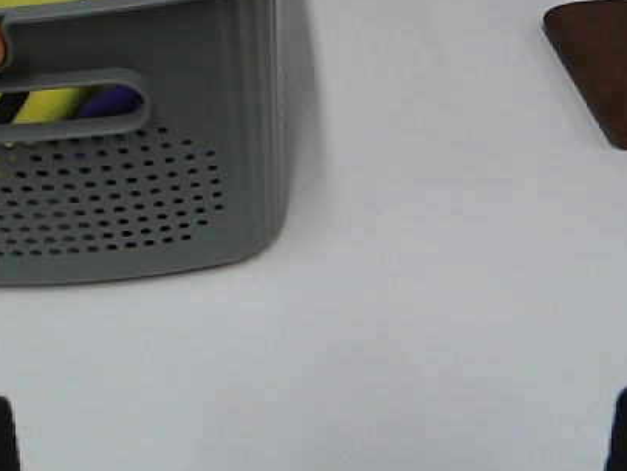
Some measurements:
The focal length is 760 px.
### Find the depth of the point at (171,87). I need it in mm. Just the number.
322

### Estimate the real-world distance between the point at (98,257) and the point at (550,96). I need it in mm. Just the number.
319

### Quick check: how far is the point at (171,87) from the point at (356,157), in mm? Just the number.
194

